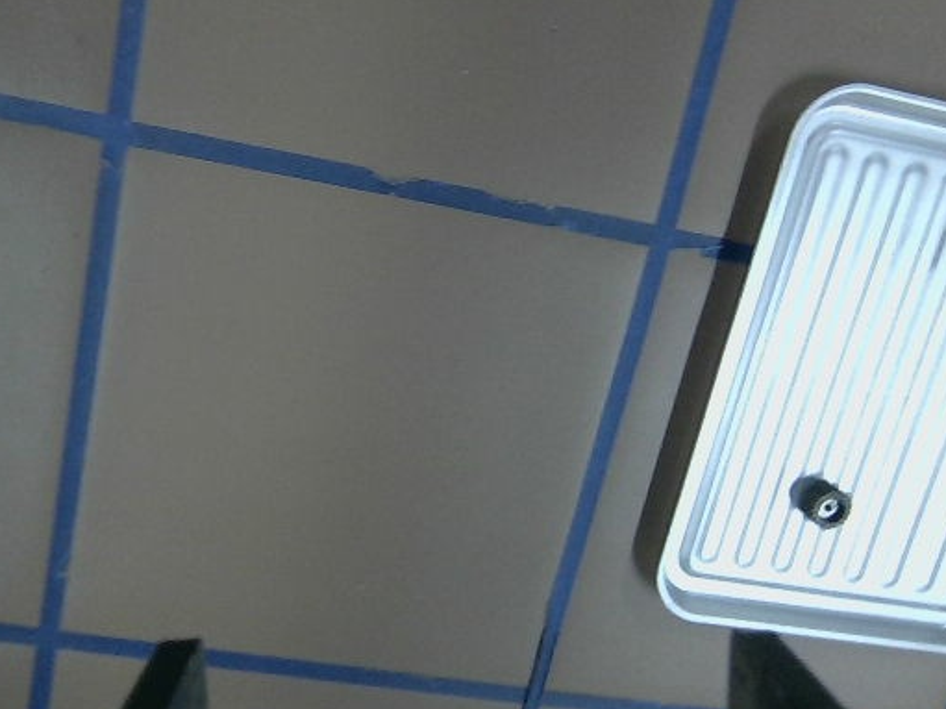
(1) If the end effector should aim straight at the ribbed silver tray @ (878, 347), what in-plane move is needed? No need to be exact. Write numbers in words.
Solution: right: twenty-two centimetres and up: three centimetres
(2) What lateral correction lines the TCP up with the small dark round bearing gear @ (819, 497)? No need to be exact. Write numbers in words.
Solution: right: nineteen centimetres
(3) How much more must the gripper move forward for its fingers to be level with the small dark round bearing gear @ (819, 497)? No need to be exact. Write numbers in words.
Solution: twenty-five centimetres
